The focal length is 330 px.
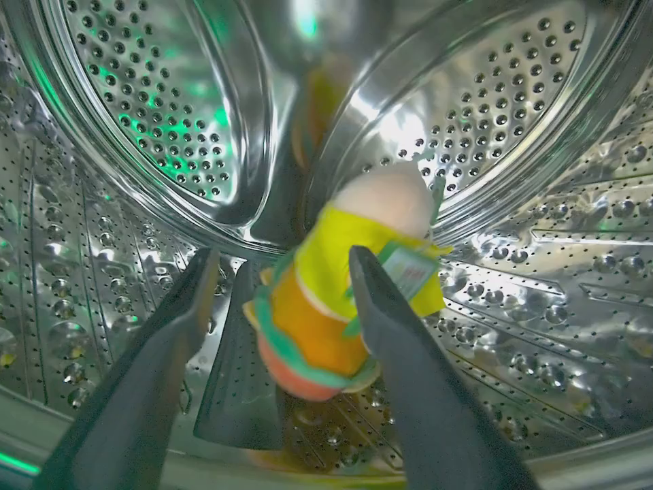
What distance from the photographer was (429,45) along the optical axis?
31.4 centimetres

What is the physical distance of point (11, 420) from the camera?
10.6 centimetres

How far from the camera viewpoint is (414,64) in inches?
12.51

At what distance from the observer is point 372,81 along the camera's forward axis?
323mm

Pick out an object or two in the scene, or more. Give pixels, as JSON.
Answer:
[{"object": "perforated steel drum", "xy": [150, 103]}]

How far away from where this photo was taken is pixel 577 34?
0.292m
